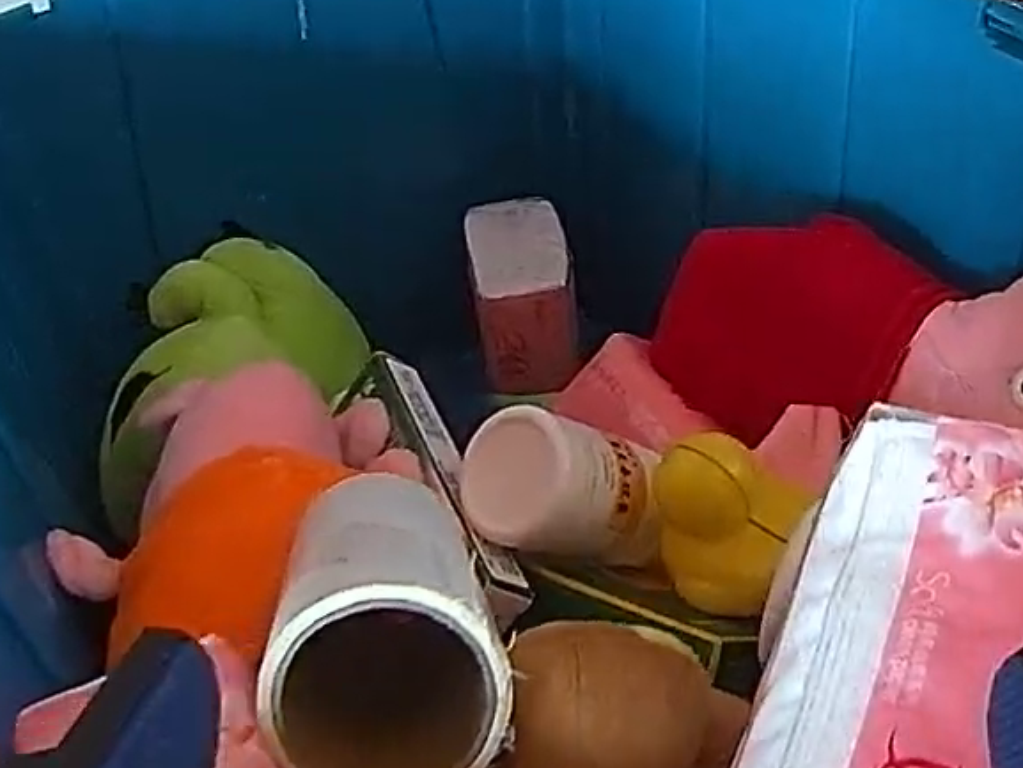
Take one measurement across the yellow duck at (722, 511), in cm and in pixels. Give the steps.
Actual span: about 5.0 cm
Opposite edges: (684, 596), (749, 453)
Span in the image = sqrt((749 - 684)^2 + (596 - 453)^2) = 157 px
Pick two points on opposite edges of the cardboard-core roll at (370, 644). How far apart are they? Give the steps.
Actual span: about 4.1 cm
Opposite edges: (276, 621), (511, 680)
Span in the image = sqrt((511 - 276)^2 + (680 - 621)^2) = 242 px
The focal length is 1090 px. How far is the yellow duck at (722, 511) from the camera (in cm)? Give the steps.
Depth = focal length * actual span / span in the image = 1090 * 5.0 / 157 = 34.7 cm
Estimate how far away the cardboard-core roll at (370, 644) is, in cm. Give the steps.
Depth = focal length * actual span / span in the image = 1090 * 4.1 / 242 = 18.5 cm
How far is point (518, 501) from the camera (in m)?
0.34
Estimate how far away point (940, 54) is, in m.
0.39
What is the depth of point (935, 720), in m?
0.16
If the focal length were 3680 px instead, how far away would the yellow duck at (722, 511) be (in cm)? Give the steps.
Depth = focal length * actual span / span in the image = 3680 * 5.0 / 157 = 117.2 cm
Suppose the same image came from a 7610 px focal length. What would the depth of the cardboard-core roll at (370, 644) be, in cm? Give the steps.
Depth = focal length * actual span / span in the image = 7610 * 4.1 / 242 = 128.9 cm
